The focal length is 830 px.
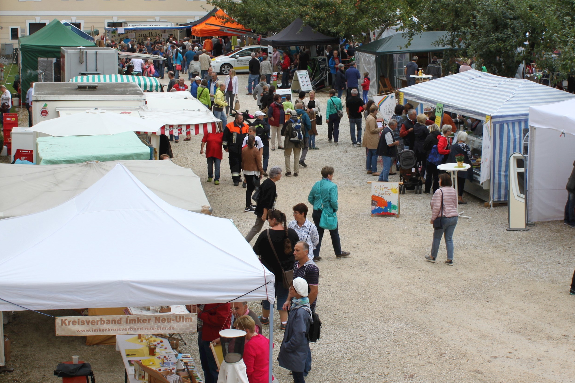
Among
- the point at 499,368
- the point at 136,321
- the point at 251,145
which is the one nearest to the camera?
the point at 136,321

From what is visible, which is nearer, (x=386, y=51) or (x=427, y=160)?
(x=427, y=160)

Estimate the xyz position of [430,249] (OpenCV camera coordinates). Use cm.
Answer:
(235, 95, 1352)

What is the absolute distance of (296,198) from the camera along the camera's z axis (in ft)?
54.9

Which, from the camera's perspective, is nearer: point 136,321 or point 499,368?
point 136,321

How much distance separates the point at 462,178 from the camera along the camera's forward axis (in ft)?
56.4

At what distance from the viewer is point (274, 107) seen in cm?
2073

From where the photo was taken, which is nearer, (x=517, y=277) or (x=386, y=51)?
(x=517, y=277)

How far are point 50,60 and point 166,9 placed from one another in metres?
22.5

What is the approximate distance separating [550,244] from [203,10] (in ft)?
127

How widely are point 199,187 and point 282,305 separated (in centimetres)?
187

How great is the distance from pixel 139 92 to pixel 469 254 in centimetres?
813

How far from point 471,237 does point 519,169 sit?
6.03ft

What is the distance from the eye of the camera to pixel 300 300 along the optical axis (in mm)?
8029

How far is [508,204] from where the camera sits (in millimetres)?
14730

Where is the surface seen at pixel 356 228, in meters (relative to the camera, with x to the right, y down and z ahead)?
(1.25, 0.66, 15.00)

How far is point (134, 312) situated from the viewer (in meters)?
9.16

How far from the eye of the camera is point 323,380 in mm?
9030

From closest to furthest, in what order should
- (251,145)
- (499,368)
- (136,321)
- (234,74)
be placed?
(136,321) → (499,368) → (251,145) → (234,74)

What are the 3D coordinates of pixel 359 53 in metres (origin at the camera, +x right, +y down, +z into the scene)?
(2.58, -4.96, 29.56)

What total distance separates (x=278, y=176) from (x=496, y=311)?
12.4 feet

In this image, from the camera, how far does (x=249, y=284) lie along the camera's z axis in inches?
288

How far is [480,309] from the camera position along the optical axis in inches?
432
